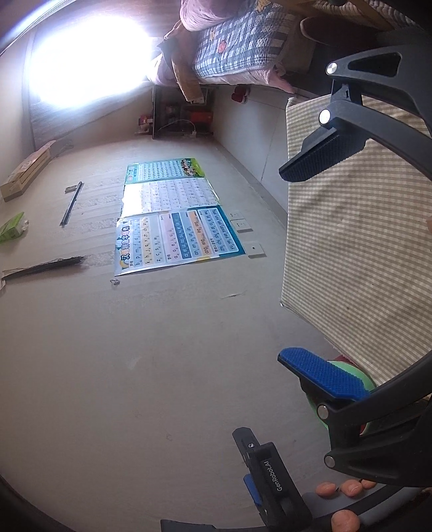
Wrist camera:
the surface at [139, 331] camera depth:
25 inches.
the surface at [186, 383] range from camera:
22 inches.
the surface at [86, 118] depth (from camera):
65 inches.
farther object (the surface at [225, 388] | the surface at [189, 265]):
The surface at [189, 265].
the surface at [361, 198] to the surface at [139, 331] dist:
29 inches.
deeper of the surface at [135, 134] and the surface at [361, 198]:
The surface at [135, 134].
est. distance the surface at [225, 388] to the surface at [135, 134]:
112 inches.
